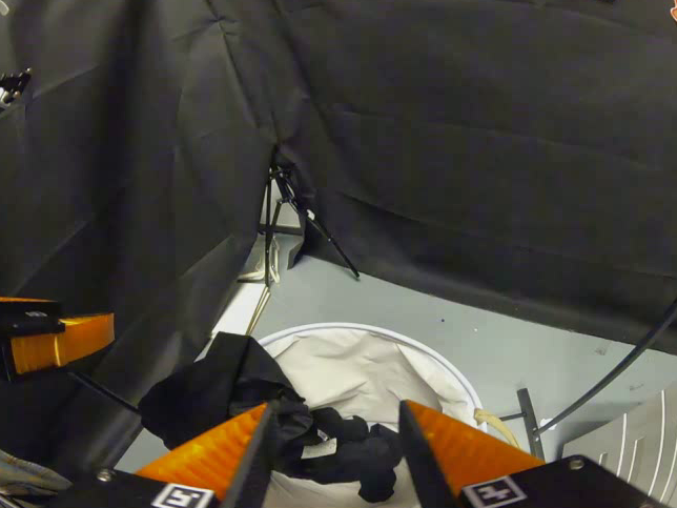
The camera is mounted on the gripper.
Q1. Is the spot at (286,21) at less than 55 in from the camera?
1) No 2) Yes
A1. 2

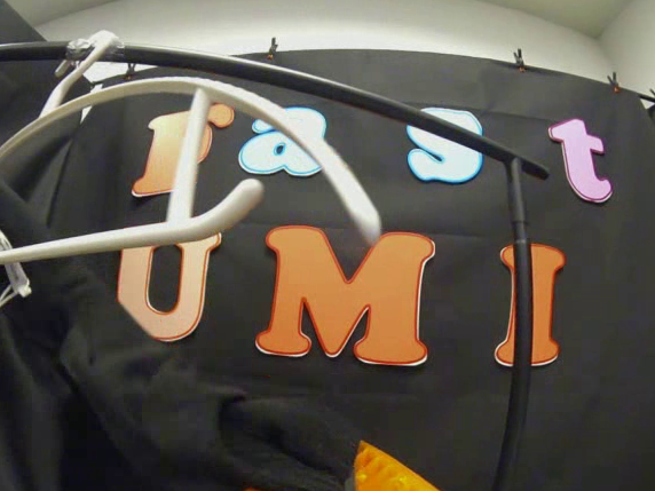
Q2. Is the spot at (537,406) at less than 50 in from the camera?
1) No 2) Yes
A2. 2

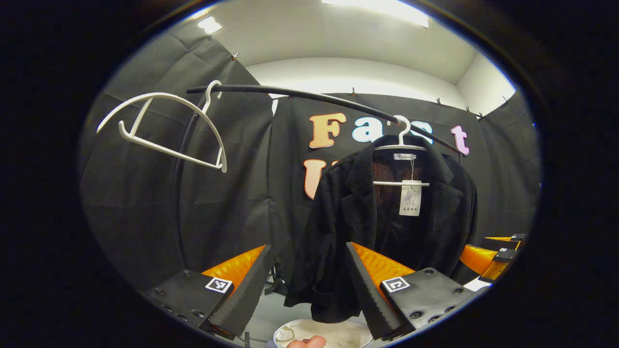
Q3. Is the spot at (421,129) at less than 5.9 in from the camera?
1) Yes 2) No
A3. 2

